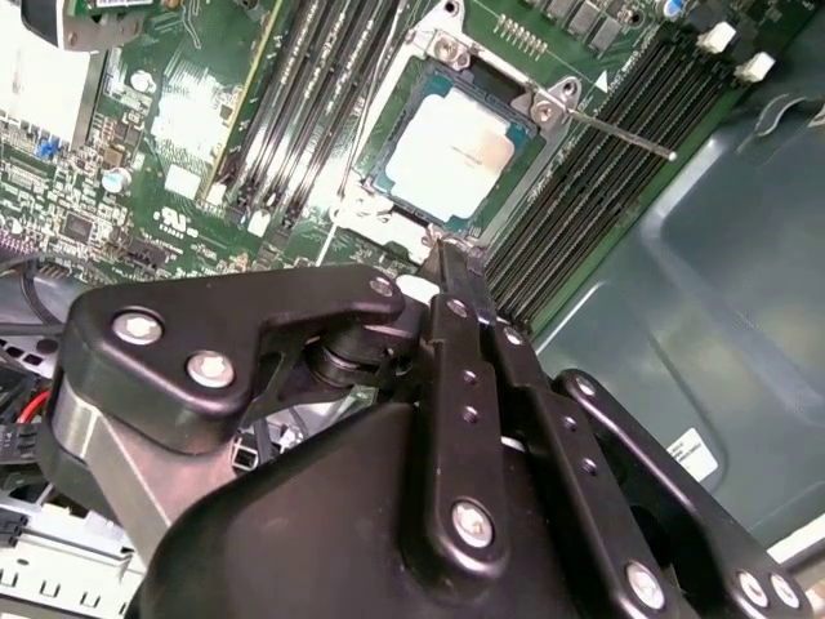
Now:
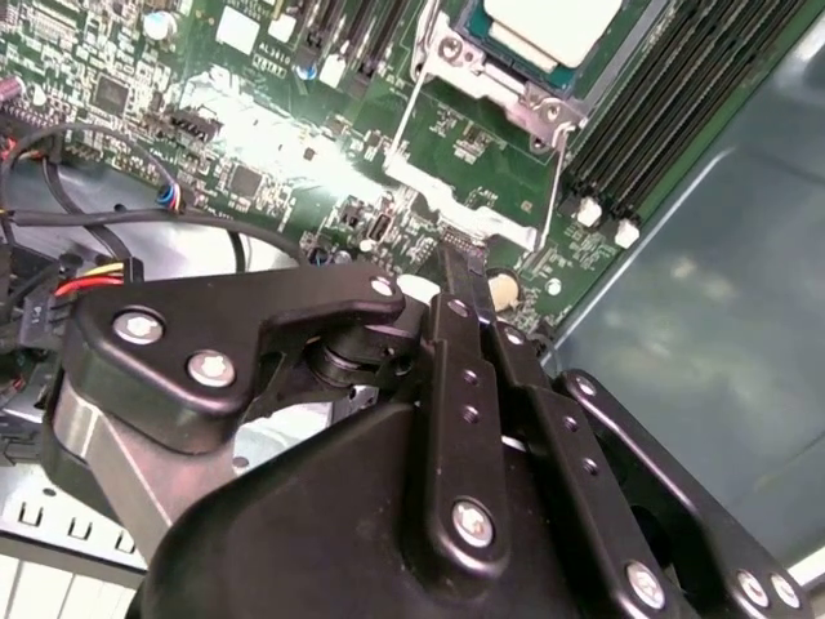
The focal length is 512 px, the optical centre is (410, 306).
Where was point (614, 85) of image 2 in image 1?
[505, 227]
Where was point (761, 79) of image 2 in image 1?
[631, 223]
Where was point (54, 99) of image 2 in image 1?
[29, 230]
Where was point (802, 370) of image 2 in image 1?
hidden
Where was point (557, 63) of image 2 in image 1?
[452, 215]
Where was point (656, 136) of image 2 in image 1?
[544, 266]
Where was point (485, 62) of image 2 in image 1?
[391, 211]
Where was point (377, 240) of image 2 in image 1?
hidden
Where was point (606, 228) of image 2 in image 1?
hidden
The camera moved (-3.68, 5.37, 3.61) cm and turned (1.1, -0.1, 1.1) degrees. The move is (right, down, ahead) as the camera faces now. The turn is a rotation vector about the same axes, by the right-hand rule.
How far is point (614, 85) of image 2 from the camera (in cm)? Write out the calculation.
Match in image 1: (505, 227)
Lens distortion: small
Without the rotation = (505, 227) rotated by (-1.1, 0.1, -1.1) degrees = (504, 235)
Shift in y = 235 − 85 = 150 px
Pixels from centre = 235 − 306 = -71 px
Depth = (focal length × move down − pixels from centre × move ahead) / shift = (512 × 5.37 − (-71) × 3.61) / 150 = (2749.44 − (-256.31)) / 150 = 3005.75 / 150 = 20.0 cm
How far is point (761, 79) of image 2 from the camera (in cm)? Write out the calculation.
Match in image 1: (631, 223)
Lens distortion: small
Without the rotation = (631, 223) rotated by (-1.1, 0.1, -1.1) degrees = (630, 229)
Shift in y = 229 − 79 = 150 px
Pixels from centre = 229 − 306 = -77 px
Depth = (focal length × move down − pixels from centre × move ahead) / shift = (512 × 5.37 − (-77) × 3.61) / 150 = (2749.44 − (-277.97)) / 150 = 3027.41 / 150 = 20.2 cm
